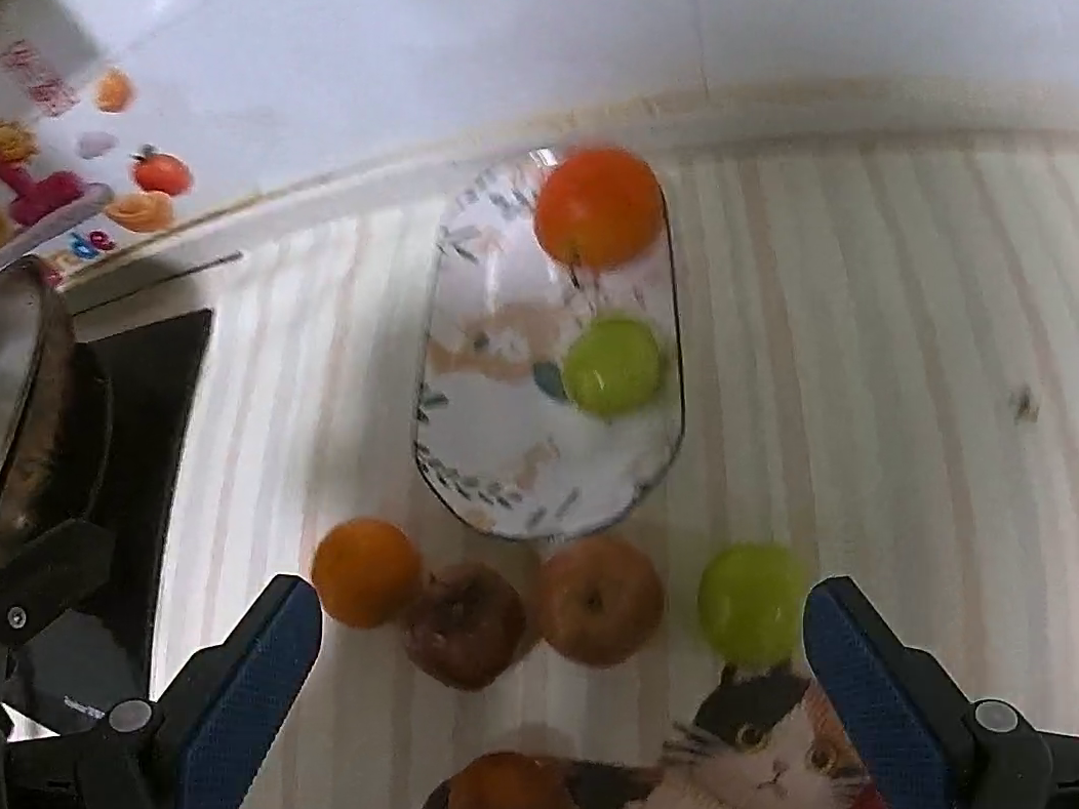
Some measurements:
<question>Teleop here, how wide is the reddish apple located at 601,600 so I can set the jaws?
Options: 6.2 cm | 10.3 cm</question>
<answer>6.2 cm</answer>
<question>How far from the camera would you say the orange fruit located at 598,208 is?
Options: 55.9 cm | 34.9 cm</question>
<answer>34.9 cm</answer>
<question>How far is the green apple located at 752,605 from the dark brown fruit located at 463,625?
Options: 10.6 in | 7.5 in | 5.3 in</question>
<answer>5.3 in</answer>
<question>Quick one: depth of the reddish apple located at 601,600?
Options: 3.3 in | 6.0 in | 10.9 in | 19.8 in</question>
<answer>10.9 in</answer>
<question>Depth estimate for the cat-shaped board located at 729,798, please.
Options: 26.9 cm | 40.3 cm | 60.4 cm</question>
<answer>26.9 cm</answer>
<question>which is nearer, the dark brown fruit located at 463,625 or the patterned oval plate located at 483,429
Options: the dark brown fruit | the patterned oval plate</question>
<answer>the dark brown fruit</answer>
